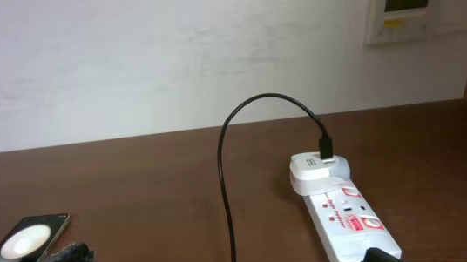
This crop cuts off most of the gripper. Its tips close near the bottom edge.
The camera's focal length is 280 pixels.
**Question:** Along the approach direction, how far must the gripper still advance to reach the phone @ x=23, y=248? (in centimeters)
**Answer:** 19.1 centimeters

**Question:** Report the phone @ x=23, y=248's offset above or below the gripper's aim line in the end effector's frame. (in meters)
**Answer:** down 0.174 meters

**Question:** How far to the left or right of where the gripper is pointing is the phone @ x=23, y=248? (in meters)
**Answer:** left 0.252 meters

